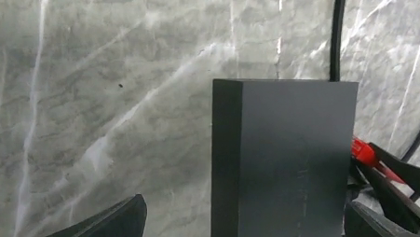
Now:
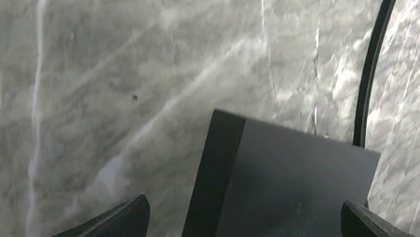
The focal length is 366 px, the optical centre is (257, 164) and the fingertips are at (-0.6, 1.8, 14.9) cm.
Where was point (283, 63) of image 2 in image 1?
[249, 65]
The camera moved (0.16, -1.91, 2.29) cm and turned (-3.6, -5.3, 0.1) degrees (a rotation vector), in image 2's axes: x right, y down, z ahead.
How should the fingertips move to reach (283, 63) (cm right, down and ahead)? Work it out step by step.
Match in image 1: (249, 65)
Lens distortion: small
Without the rotation = (249, 65) rotated by (3.6, 5.3, -0.1) degrees = (283, 40)
Parallax in y = 40 - 63 = -23 px
Pixels from centre = 40 - 164 = -124 px
Depth = (focal length · move down - pixels from centre · move ahead) / parallax = (366 · (-1.91) - (-124) · 2.29) / (-23) = (-699.06 - (-283.96)) / (-23) = -415.1 / (-23) = 18.0 cm
Right of the camera = (x - centre x) · depth / focal length = (283 - 257) · 18.0 / 366 = 1.3 cm
Down from the camera = (y - centre y) · depth / focal length = (63 - 164) · 18.0 / 366 = -5.0 cm
From the fingertips = (right, down, depth) - fingertips = (1.3, -5.0, 18.0) - (-0.6, 1.8, 14.9) = (1.9, -6.8, 3.1) cm
Between the fingers? no
